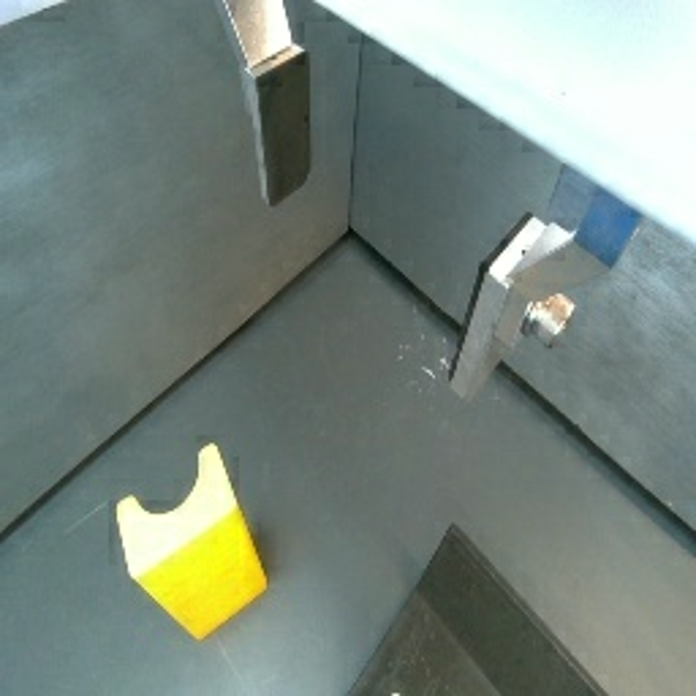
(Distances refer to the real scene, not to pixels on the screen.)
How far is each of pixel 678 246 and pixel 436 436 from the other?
18.6 cm

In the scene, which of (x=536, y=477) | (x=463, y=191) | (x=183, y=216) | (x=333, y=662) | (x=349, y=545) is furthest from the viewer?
(x=463, y=191)

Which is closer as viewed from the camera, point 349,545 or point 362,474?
point 349,545

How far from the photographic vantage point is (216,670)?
0.813 feet

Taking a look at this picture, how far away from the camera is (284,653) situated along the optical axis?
25.1cm

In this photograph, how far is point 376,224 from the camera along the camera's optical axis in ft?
1.311

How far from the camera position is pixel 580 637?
0.254 m

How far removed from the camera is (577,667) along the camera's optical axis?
21.5cm

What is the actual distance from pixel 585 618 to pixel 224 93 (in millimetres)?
381

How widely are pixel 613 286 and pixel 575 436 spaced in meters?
0.086

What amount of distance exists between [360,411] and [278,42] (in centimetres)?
23.7

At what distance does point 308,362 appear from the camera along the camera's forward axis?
0.350m

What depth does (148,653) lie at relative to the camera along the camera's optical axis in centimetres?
25.2

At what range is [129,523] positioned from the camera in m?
0.186

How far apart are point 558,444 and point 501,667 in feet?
0.438

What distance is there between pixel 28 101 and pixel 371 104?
10.55 inches

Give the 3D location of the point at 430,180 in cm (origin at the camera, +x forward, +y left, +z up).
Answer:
(36.9, -7.9, 11.1)

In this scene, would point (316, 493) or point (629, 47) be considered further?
point (316, 493)

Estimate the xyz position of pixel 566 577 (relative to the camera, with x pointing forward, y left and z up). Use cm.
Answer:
(26.9, -14.5, -10.9)

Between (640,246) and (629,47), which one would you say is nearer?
(629,47)

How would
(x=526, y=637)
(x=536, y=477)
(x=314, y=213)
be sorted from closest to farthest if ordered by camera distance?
(x=526, y=637) → (x=536, y=477) → (x=314, y=213)

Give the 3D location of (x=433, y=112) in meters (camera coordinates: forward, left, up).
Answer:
(0.366, -0.081, 0.155)

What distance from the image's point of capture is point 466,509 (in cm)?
29.1
